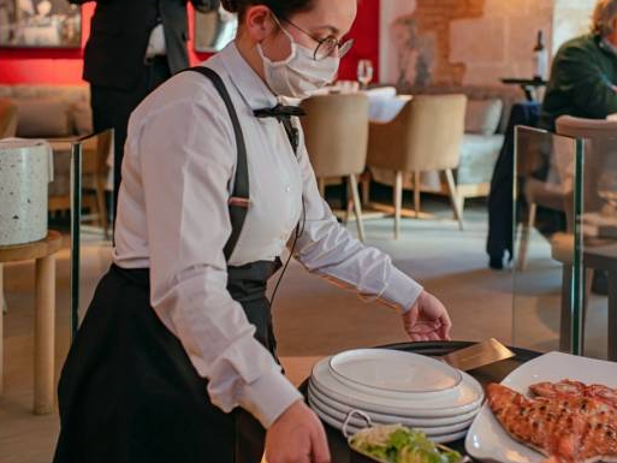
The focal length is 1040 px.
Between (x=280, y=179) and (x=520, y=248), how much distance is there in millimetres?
2151

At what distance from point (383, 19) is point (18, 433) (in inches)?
309

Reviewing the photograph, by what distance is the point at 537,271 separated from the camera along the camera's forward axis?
10.8 feet

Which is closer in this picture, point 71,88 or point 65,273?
point 65,273

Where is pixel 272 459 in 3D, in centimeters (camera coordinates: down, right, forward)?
(26, -4, 118)

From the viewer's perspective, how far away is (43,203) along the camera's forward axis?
2.60 metres

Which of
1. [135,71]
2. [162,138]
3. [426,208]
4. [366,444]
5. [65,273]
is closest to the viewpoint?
[366,444]

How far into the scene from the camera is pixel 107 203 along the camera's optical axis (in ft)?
9.79

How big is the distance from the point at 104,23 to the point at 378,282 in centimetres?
229

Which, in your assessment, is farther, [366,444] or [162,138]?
[162,138]

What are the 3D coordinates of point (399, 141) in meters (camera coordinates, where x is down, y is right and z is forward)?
(-0.58, 0.58, 6.63)

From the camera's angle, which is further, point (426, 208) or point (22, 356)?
point (426, 208)

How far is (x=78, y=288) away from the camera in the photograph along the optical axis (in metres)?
2.46

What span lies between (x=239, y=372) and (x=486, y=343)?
0.52 m

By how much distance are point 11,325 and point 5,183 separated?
343 mm

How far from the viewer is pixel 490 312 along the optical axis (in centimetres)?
464

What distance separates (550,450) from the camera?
1.17m

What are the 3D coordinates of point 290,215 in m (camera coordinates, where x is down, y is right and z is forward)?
(-0.02, -0.03, 1.54)

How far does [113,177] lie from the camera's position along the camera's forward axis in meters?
2.77

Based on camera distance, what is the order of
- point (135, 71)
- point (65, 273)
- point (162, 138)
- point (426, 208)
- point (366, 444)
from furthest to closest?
point (426, 208) > point (135, 71) > point (65, 273) > point (162, 138) > point (366, 444)

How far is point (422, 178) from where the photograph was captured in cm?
772

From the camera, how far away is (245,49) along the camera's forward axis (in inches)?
59.8

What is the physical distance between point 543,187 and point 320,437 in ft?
6.74
